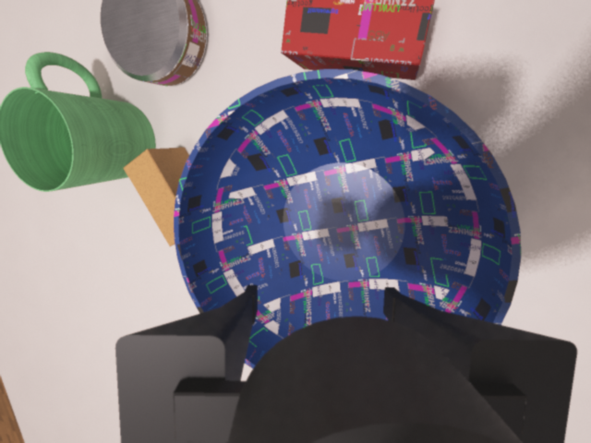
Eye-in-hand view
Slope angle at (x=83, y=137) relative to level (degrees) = 89
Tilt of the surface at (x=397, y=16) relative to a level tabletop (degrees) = 0
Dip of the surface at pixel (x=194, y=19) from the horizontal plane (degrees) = 90
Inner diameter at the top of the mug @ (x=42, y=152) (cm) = 7.6
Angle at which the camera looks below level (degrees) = 67
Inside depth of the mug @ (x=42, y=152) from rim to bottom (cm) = 8.6
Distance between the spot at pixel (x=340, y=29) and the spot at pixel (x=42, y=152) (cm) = 27.6
